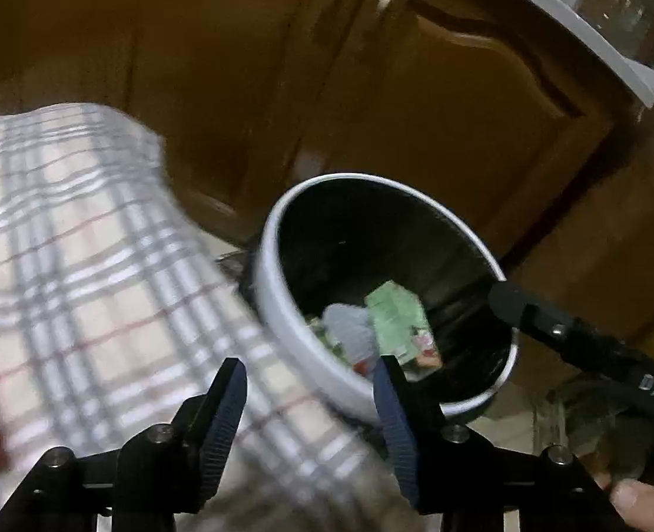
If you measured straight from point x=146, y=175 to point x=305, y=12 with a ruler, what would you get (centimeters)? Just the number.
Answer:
40.7
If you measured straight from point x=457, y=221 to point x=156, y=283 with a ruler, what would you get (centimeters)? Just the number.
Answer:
25.1
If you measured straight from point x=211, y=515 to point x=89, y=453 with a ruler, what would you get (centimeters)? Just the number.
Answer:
6.2
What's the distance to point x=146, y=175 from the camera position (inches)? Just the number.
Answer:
9.4
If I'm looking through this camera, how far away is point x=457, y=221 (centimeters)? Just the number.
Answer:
31.1
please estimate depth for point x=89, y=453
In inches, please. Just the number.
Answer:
4.8
